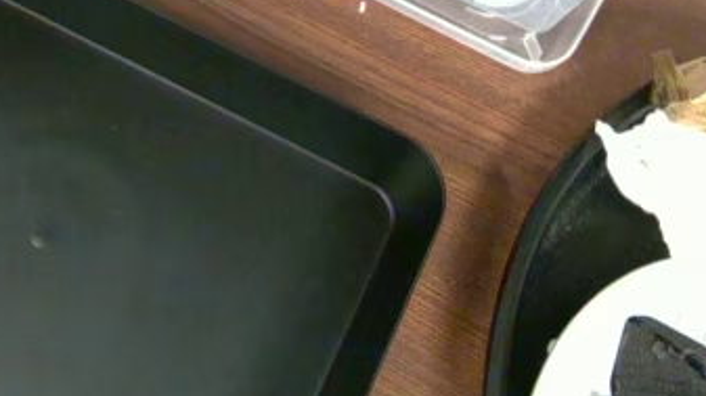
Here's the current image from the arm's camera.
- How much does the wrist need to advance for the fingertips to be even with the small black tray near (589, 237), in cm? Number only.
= 16.8
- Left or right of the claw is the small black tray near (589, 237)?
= right
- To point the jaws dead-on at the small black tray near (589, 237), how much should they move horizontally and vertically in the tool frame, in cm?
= right by 12.8, down by 10.2
